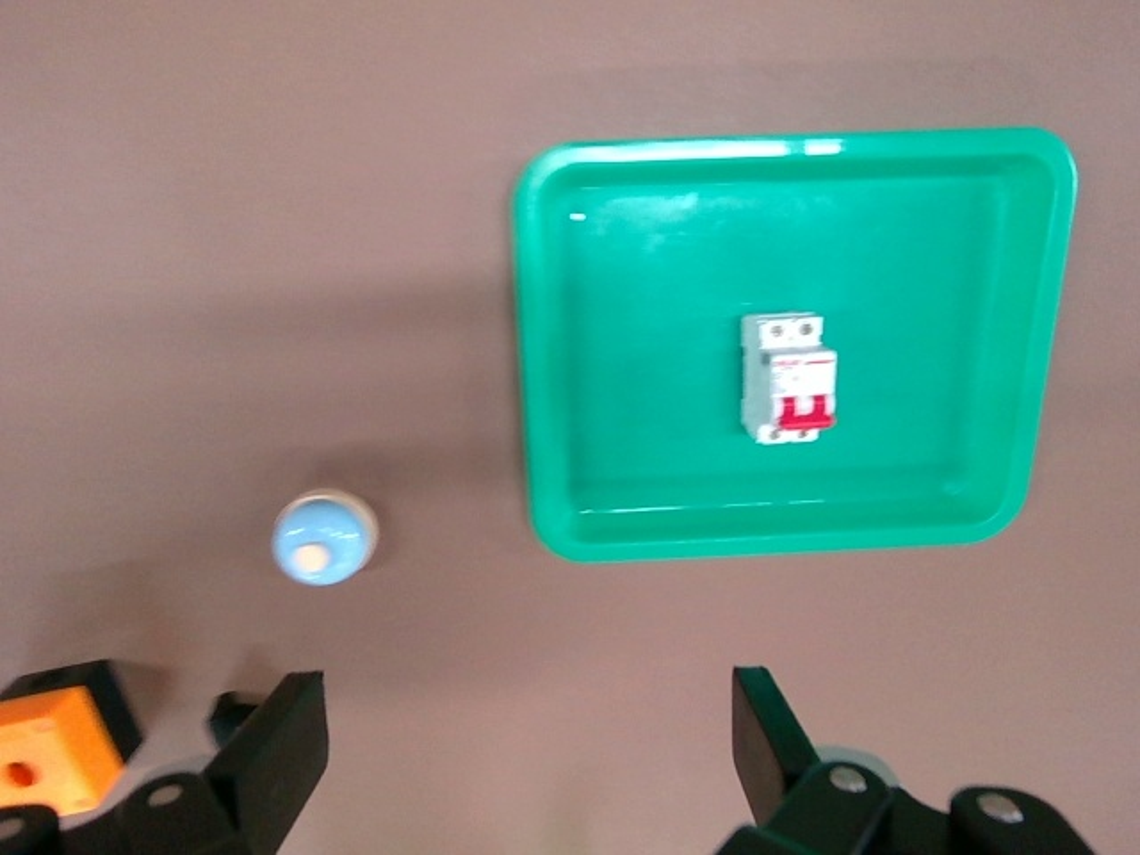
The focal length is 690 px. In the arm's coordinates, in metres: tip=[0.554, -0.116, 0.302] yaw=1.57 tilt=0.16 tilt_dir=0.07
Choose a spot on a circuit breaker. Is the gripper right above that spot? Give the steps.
Circuit breaker: pixel (789, 366)
Where the gripper would land: (546, 402)
Error right in the image ≈ 0.139 m
Error up in the image ≈ 0.030 m
Image right, in the arm's axes = (cos(yaw), sin(yaw)) = (cos(1.57), sin(1.57)) = (0.001, 1.000)
Image up, in the arm's axes = (-sin(yaw), cos(yaw)) = (-1.000, 0.001)
Move = error right × image right + error up × image up = 0.139 × (0.001, 1.000) + 0.030 × (-1.000, 0.001) = (-0.030, 0.139) m
Goal = tip + move = (0.554, -0.116) + (-0.030, 0.139) = (0.524, 0.023) m
Distance to move = √((-0.030)² + 0.139²) = 0.142 m
Lined up (within 0.02 m)? 0.142 ≥ 0.02, so no
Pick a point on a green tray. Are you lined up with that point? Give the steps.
Green tray: pixel (923, 239)
Where the gripper would land: (546, 402)
Error right in the image ≈ 0.240 m
Error up in the image ≈ 0.099 m
Image right, in the arm's axes = (cos(yaw), sin(yaw)) = (cos(1.57), sin(1.57)) = (0.001, 1.000)
Image up, in the arm's axes = (-sin(yaw), cos(yaw)) = (-1.000, 0.001)
Move = error right × image right + error up × image up = 0.240 × (0.001, 1.000) + 0.099 × (-1.000, 0.001) = (-0.099, 0.240) m
Goal = tip + move = (0.554, -0.116) + (-0.099, 0.240) = (0.455, 0.124) m
Distance to move = √((-0.099)² + 0.240²) = 0.260 m
Lined up (within 0.02 m)? 0.260 ≥ 0.02, so no
